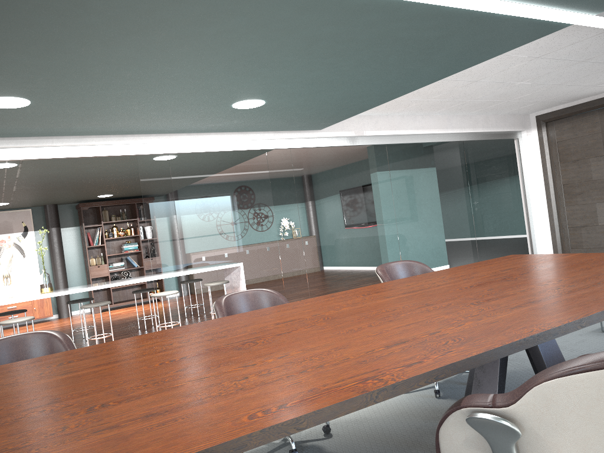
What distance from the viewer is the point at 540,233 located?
7.16 meters

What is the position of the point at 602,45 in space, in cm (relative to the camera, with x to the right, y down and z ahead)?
(239, -145, 417)

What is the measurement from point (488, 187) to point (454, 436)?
604 centimetres

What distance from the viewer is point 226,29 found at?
245 centimetres

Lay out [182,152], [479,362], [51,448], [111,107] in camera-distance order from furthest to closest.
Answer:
1. [182,152]
2. [111,107]
3. [479,362]
4. [51,448]

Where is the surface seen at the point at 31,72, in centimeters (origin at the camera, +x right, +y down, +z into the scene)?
(-138, -79, 267)

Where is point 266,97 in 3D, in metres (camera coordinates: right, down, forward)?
(-0.26, -0.93, 3.78)

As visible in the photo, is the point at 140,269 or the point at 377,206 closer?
the point at 377,206

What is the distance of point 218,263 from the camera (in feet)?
16.0

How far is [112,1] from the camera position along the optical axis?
2023 mm

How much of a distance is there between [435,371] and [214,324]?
4.07 feet

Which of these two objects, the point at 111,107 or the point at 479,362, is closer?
the point at 479,362

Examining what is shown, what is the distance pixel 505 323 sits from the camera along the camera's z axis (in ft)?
5.16

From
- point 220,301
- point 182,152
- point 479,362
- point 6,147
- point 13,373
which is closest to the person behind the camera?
point 479,362

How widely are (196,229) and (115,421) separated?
3.72 m

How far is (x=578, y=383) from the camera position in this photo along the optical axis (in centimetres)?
99

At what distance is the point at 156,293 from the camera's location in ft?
15.0

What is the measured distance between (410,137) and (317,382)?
529 centimetres

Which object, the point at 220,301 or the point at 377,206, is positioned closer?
the point at 220,301

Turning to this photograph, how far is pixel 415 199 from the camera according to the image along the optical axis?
6.17 metres

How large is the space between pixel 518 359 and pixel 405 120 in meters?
3.32

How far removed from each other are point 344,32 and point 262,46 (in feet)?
1.42

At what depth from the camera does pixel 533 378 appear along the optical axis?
106 centimetres
